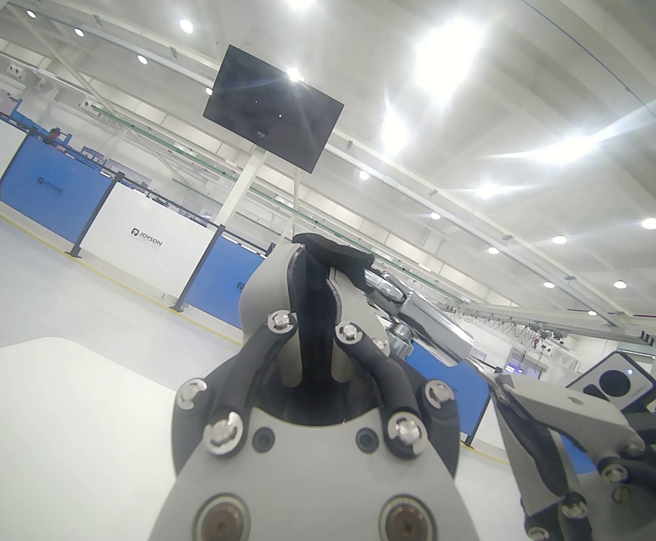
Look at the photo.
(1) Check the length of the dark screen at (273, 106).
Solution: 1.76m
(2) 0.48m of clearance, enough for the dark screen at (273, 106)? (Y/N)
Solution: N
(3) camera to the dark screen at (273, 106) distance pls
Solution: 3.30m
